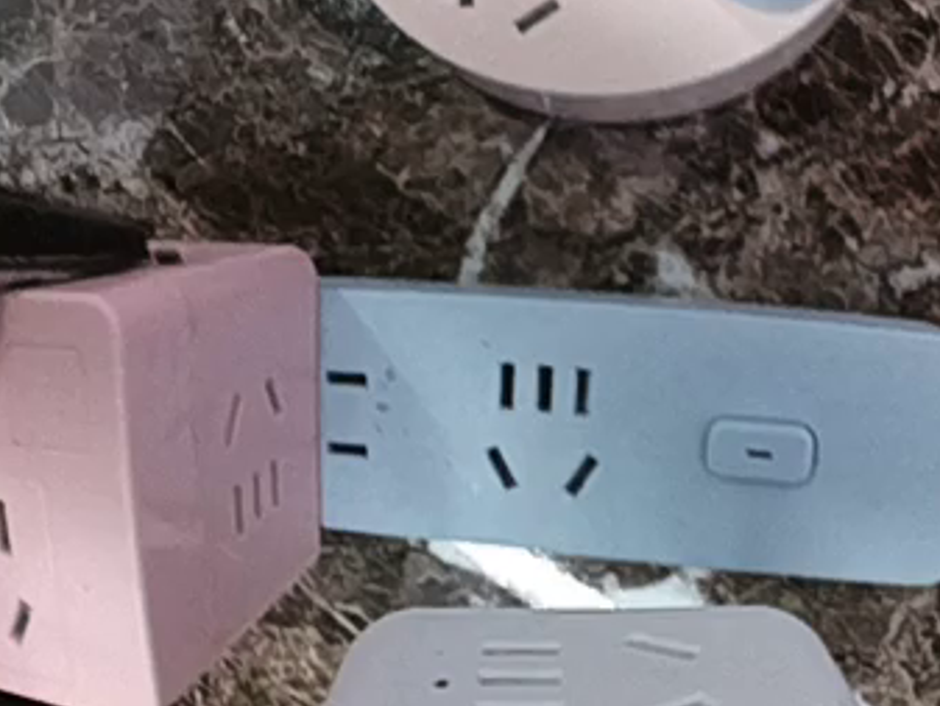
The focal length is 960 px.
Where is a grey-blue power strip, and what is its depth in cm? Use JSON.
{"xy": [754, 439], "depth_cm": 15.6}
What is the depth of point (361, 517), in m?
0.17
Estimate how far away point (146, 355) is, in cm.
11.0
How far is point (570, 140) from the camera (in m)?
0.17
